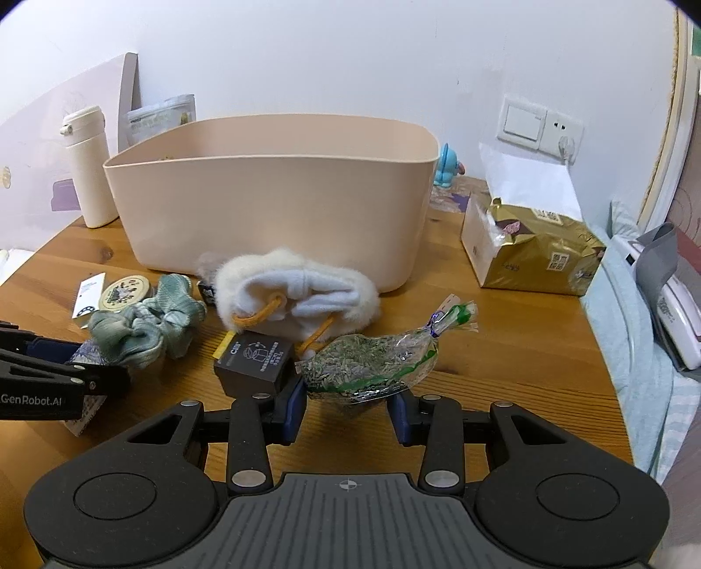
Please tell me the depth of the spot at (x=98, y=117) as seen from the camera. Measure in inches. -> 11.4 in
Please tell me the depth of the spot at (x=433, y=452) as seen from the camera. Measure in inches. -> 2.7 in
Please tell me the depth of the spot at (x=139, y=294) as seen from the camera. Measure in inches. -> 9.0 in
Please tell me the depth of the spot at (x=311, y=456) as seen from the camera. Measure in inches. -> 6.6 in
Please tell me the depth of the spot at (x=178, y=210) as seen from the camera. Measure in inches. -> 8.7 in
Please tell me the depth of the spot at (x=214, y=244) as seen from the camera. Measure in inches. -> 9.5 in
